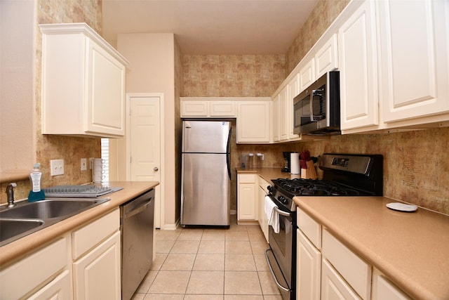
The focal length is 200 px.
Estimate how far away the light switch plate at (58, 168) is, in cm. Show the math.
Opposite edges: (57, 159), (57, 175)
True size ≈ 12.6 cm
Apparent size = 175 - 159 = 16 px
Distance from the camera = focal length * true size / apparent size = 200 * 12.6 / 16 = 157.5 cm
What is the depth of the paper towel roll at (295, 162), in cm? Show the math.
Opposite edges: (294, 152), (295, 174)
True size ≈ 31.3 cm
Apparent size = sqrt((295 - 294)^2 + (174 - 152)^2) = 22 px
Distance from the camera = focal length * true size / apparent size = 200 * 31.3 / 22 = 284.5 cm
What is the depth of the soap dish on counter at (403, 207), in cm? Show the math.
Opposite edges: (385, 205), (417, 209)
True size ≈ 17.5 cm
Apparent size = sqrt((417 - 385)^2 + (209 - 205)^2) = 32 px
Distance from the camera = focal length * true size / apparent size = 200 * 17.5 / 32 = 109.4 cm
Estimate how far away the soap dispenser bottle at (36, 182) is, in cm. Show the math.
Opposite edges: (34, 164), (39, 201)
True size ≈ 23.1 cm
Apparent size = sqrt((39 - 34)^2 + (201 - 164)^2) = 37 px
Distance from the camera = focal length * true size / apparent size = 200 * 23.1 / 37 = 124.9 cm
